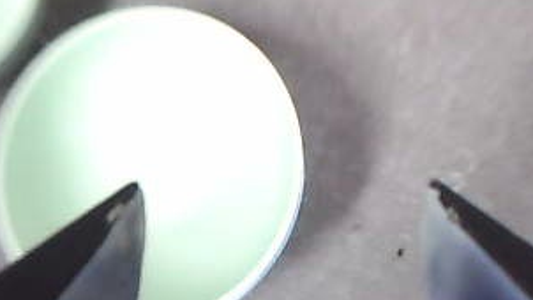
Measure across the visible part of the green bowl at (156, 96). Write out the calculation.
Physical span ≈ 14.0 cm
Opposite edges: (18, 81), (285, 240)
Span in pixels = √((285 - 18)² + (240 - 81)²) = 311 px
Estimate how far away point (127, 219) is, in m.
0.115
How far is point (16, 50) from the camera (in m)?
0.403
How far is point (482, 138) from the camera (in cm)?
40.4
